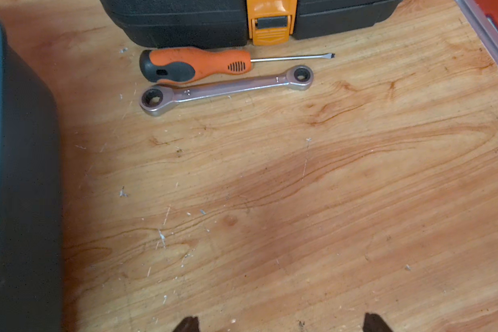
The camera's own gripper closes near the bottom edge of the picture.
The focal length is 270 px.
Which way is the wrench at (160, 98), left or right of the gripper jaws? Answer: left
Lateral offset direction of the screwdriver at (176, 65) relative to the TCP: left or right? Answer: left
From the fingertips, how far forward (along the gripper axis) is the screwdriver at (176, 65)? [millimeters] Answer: 155
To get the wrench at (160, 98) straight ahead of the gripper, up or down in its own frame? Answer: up
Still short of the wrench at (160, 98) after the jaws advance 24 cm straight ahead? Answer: nope
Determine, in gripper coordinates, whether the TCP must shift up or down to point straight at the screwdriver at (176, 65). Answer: up
